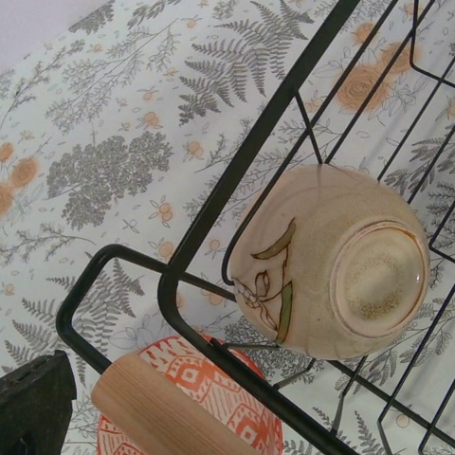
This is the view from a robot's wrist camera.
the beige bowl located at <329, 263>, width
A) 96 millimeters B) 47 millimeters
A)
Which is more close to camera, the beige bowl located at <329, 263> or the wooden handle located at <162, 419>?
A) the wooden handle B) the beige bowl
A)
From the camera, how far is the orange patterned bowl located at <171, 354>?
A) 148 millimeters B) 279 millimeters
B)
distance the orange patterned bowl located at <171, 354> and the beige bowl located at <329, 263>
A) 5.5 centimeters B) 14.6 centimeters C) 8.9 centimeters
B)
